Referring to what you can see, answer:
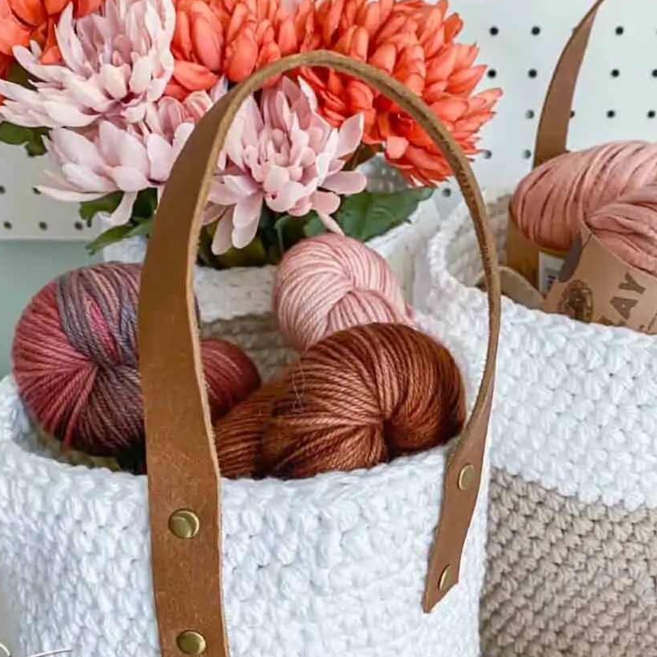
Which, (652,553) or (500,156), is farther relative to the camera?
(500,156)

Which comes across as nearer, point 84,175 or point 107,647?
point 107,647

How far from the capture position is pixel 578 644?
0.48 metres

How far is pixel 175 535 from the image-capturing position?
0.32 meters

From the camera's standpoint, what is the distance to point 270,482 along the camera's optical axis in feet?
1.11

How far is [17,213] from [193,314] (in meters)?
0.50

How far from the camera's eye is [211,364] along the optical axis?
44cm

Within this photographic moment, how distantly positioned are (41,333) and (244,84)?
0.54 ft

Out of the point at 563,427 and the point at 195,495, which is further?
the point at 563,427

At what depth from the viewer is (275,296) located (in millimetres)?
475

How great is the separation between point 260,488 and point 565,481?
0.18 m

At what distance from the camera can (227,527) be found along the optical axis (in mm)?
328

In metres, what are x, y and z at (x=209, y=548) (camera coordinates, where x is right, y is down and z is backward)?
(-0.04, 0.07, -0.32)

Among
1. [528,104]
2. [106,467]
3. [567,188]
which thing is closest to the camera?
[106,467]

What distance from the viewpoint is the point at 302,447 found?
0.37m

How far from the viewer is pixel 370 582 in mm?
352

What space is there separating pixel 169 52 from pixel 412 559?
0.26 m

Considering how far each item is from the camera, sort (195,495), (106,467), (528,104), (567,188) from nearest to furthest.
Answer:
(195,495)
(106,467)
(567,188)
(528,104)

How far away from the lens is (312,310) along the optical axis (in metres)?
0.46

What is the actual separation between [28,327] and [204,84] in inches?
5.8

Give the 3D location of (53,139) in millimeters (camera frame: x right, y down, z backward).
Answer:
(-135, -93, -473)

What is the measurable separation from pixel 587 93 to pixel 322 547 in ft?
1.53

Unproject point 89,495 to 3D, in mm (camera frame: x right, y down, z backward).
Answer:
(-84, 59, -337)
